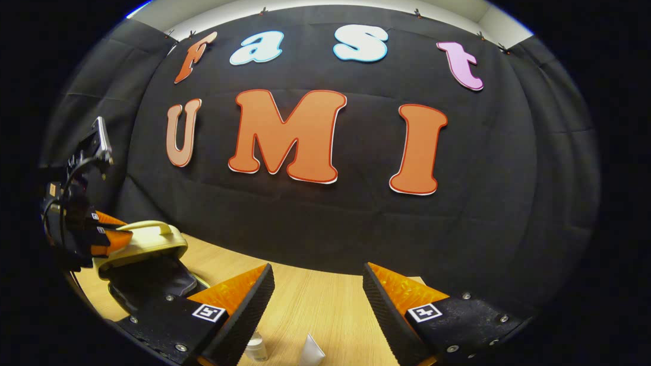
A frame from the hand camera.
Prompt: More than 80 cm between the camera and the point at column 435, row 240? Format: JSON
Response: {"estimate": false}

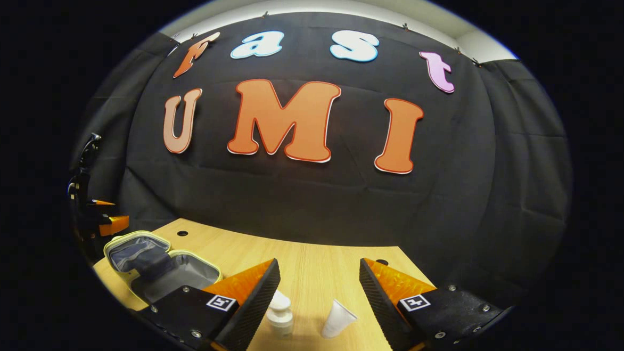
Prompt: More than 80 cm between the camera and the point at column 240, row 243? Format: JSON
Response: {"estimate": false}

